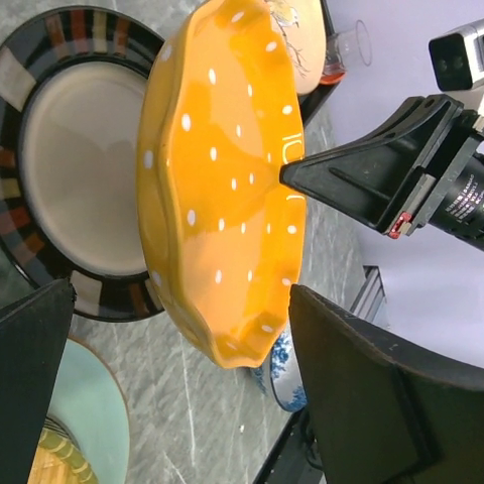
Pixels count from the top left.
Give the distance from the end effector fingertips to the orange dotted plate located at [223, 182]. Around 84 millimeters, I'd say.
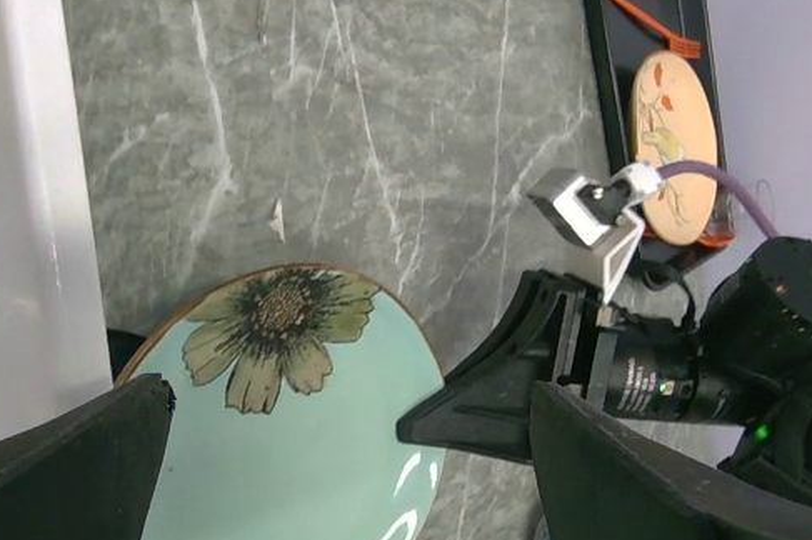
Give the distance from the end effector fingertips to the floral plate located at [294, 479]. Around 200 millimeters, I'd say.
